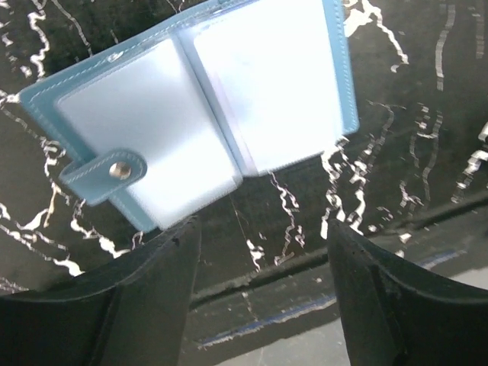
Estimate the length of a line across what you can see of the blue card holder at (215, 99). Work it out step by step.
True size ≈ 17.2 cm
Edge pixels: (60, 175), (345, 36)
Apparent size = sqrt((345 - 60)^2 + (175 - 36)^2) = 317 px
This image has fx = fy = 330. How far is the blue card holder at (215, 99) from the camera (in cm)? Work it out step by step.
Distance from the camera = focal length * true size / apparent size = 330 * 17.2 / 317 = 17.9 cm
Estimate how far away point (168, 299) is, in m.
0.107
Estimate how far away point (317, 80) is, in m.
0.181
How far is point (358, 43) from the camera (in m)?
0.187
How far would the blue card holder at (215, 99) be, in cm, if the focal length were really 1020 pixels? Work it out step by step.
Distance from the camera = focal length * true size / apparent size = 1020 * 17.2 / 317 = 55.3 cm
